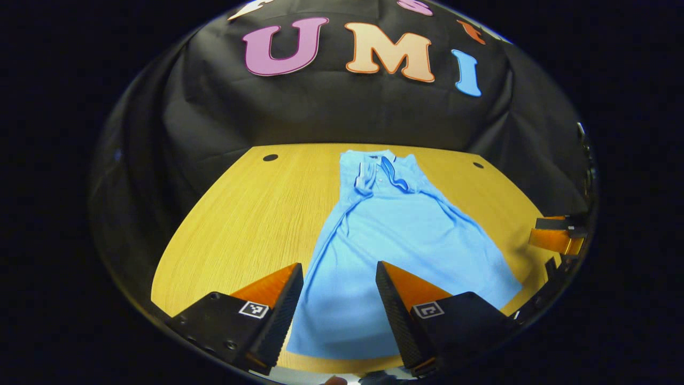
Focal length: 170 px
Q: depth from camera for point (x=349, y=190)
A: 15.1 inches
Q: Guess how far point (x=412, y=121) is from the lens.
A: 22.1 inches
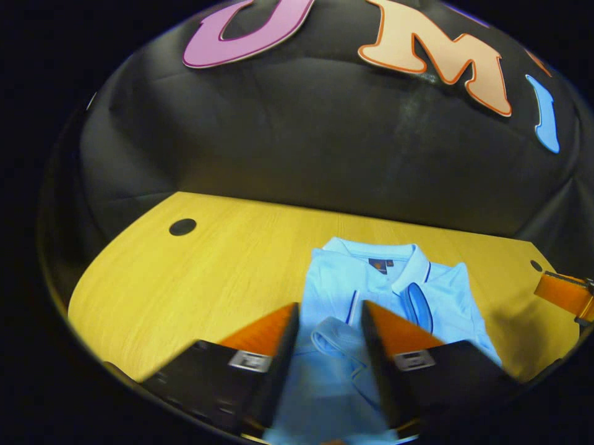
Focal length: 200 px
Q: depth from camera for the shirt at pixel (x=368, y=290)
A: 8.1 inches
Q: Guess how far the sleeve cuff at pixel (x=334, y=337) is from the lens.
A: 5.8 inches
